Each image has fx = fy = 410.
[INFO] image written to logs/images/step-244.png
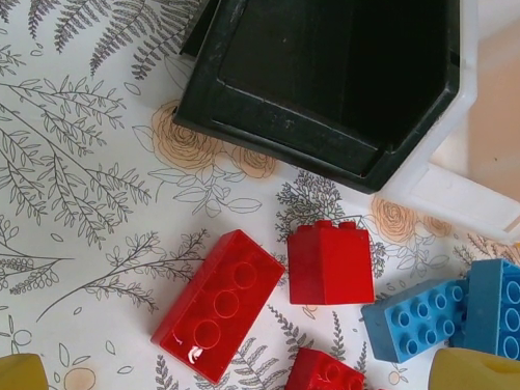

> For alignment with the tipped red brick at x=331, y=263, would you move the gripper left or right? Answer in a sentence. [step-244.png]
Compared with the jaws, the tipped red brick at x=331, y=263 is off to the right.
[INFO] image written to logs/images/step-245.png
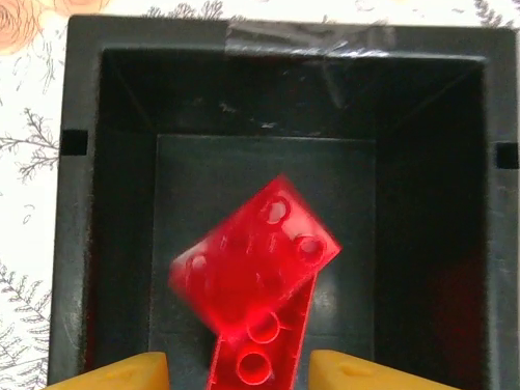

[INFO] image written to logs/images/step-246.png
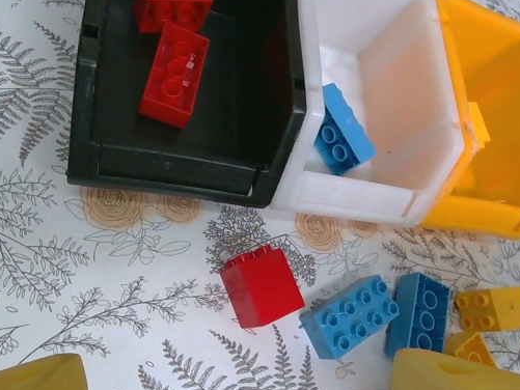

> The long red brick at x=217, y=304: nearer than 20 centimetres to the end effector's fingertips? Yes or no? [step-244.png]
Yes.
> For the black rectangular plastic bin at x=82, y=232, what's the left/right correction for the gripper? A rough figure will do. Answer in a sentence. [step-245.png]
The sideways correction needed to align the end effector with the black rectangular plastic bin at x=82, y=232 is 4 centimetres to the left.
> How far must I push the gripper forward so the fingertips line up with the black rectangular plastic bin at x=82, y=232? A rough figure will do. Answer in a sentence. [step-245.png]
Depth-wise, along the approach, the black rectangular plastic bin at x=82, y=232 lies in front of the fingers by 2 centimetres.
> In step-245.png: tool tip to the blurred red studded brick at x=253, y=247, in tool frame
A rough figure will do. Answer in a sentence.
Relative to the jaws and in their own frame, the blurred red studded brick at x=253, y=247 is 1 centimetre to the right, 0 centimetres up and 5 centimetres forward.
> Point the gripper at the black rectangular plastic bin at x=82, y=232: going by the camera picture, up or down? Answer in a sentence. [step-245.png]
To aim directly at the black rectangular plastic bin at x=82, y=232, the end effector must shift, in its own camera frame, up.
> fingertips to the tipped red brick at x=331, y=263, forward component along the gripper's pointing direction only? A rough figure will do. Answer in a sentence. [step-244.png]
The fingertips would draw even with the tipped red brick at x=331, y=263 after a forward move of 10 centimetres.
